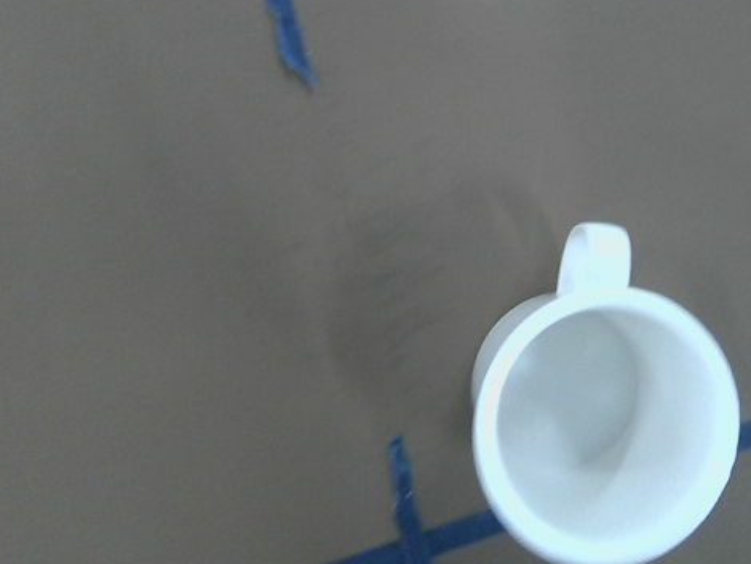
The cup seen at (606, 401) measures 85 millimeters across.
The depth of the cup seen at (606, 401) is 266 millimeters.
